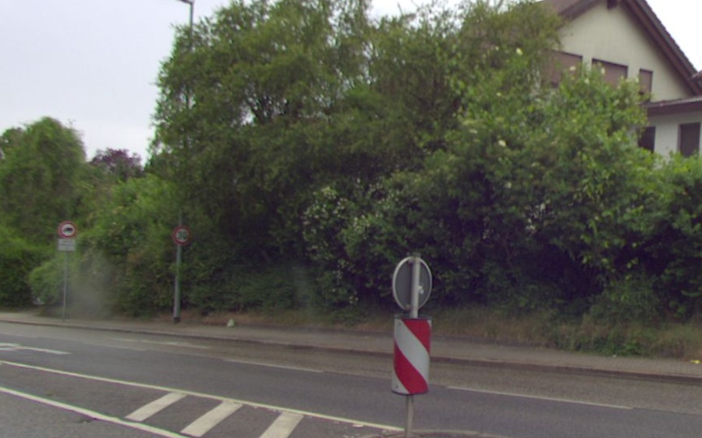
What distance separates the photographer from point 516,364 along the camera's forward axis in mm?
14699

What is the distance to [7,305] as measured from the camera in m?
47.2

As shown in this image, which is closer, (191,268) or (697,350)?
(697,350)

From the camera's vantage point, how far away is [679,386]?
11.9 meters

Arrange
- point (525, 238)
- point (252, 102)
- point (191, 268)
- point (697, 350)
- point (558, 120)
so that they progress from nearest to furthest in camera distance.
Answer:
1. point (697, 350)
2. point (525, 238)
3. point (558, 120)
4. point (252, 102)
5. point (191, 268)

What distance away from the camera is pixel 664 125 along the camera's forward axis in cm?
2959

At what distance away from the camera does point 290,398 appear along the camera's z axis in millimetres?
10553

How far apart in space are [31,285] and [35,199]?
217 inches

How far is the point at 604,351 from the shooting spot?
15.2 m

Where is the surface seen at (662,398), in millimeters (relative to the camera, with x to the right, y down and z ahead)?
(4118, 2318, 10490)

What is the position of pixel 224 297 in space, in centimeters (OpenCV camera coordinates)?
(-389, 239, 2677)

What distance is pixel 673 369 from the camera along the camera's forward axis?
13.2m

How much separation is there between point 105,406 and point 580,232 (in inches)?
380

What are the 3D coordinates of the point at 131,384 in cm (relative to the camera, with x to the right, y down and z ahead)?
(-310, 231, 1239)

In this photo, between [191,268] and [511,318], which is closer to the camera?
[511,318]

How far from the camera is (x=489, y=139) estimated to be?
1699cm

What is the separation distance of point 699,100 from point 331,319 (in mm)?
15256

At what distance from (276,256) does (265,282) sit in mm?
902

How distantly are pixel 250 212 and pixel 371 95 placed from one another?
5935 mm

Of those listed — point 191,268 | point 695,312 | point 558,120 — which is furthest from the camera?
point 191,268

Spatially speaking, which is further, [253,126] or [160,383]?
[253,126]

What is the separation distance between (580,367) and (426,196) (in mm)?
5860

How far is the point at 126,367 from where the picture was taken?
1501 cm
